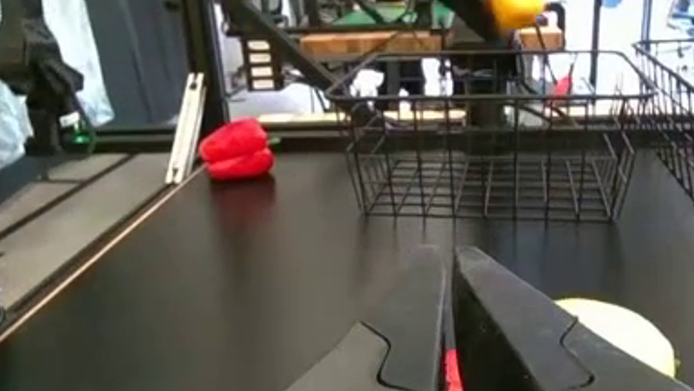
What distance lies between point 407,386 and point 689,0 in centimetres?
418.0

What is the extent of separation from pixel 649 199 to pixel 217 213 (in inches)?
16.96

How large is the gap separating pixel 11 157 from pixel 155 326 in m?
3.392

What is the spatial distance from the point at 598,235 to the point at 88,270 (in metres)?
0.439

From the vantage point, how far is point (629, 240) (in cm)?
48.1

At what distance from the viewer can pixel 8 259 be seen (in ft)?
9.093

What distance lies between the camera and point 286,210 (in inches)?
24.32

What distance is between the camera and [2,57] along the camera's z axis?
0.800 meters

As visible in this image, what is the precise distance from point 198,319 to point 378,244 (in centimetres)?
16.2

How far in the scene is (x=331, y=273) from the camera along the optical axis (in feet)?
1.591

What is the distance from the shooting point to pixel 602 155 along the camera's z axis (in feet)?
2.208

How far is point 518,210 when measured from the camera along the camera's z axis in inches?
22.10

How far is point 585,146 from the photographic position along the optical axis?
70.9cm

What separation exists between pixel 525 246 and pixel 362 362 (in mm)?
452

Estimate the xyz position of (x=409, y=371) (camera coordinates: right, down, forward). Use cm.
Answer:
(0.7, 1.9, 6.6)

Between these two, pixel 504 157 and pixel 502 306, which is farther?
pixel 504 157

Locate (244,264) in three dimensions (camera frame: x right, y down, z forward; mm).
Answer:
(-84, 58, 514)

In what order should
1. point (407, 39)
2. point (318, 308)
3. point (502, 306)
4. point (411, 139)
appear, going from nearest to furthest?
point (502, 306) < point (318, 308) < point (411, 139) < point (407, 39)

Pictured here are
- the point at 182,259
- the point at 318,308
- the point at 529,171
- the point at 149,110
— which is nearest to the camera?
the point at 318,308

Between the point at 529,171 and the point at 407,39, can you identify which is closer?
the point at 529,171

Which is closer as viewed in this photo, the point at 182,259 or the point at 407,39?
the point at 182,259

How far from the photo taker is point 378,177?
0.679 m

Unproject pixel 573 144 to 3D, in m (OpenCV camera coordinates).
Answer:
(0.281, -0.063, 0.715)
